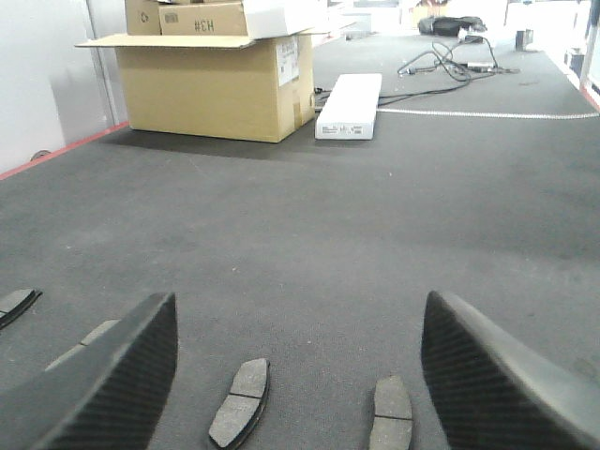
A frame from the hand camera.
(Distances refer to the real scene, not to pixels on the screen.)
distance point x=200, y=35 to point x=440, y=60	121.6 centimetres
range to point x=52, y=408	7.3 centimetres
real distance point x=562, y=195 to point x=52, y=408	89.1 centimetres
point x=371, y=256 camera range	66.1 centimetres
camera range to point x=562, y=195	81.2 centimetres
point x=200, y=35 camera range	111.9 centimetres
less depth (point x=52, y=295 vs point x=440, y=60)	point x=52, y=295
